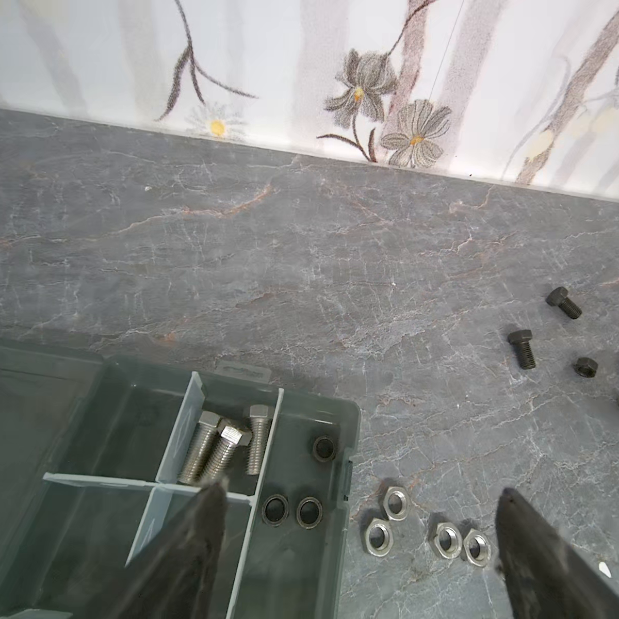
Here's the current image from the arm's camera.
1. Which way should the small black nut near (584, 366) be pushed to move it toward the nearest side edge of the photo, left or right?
Right
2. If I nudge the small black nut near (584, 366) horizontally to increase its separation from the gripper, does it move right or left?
Right
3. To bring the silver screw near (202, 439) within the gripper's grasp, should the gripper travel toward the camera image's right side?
No
